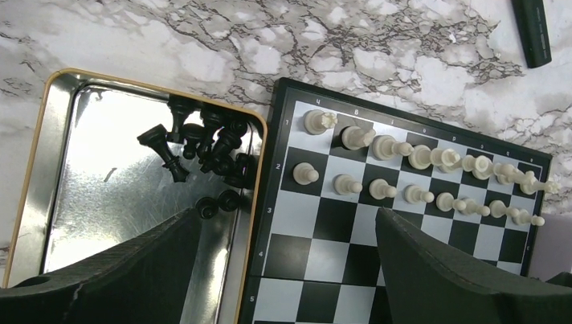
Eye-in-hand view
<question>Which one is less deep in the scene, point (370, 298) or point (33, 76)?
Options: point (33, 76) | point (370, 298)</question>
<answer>point (33, 76)</answer>
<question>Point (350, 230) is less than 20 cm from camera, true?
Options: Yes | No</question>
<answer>No</answer>
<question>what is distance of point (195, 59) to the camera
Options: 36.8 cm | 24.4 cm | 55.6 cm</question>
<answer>24.4 cm</answer>
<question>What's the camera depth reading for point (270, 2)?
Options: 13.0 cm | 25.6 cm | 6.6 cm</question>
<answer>25.6 cm</answer>
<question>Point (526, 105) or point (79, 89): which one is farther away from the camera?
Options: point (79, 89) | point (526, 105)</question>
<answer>point (526, 105)</answer>
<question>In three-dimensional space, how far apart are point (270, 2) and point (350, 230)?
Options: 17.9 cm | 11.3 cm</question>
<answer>17.9 cm</answer>
